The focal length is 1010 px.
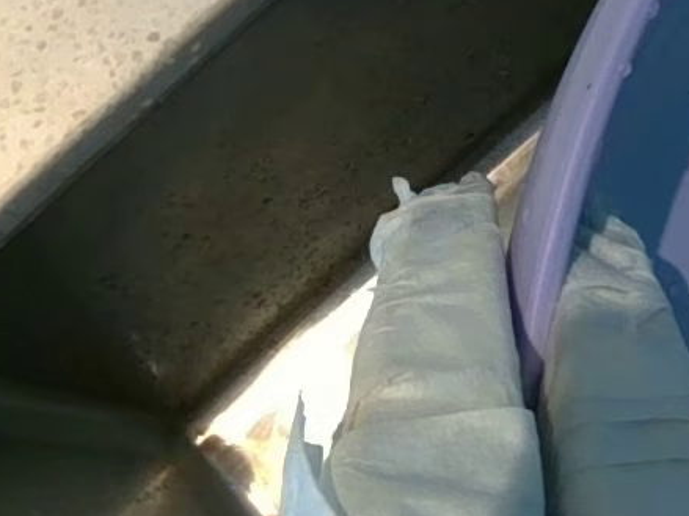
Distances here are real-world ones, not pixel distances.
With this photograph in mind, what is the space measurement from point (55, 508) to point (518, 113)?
0.26 m

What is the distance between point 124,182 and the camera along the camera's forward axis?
314 mm

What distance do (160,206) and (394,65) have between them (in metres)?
0.10

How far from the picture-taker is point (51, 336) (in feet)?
1.16

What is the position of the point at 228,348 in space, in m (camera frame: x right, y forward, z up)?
(-0.051, 0.453, -0.041)

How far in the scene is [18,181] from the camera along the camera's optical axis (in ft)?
0.98

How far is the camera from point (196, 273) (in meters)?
0.39

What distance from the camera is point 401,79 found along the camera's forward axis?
0.37 meters

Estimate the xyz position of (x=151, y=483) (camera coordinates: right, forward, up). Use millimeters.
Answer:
(-81, 431, -96)

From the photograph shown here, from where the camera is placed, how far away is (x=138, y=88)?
29.6 cm

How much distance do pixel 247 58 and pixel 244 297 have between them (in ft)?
0.47

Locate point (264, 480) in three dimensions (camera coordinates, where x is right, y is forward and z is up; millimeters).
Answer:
(-36, 472, -104)

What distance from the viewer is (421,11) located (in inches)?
13.65

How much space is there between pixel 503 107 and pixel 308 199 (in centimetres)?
10.4

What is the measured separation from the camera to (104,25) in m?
0.30

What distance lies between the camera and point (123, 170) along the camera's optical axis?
1.018 feet
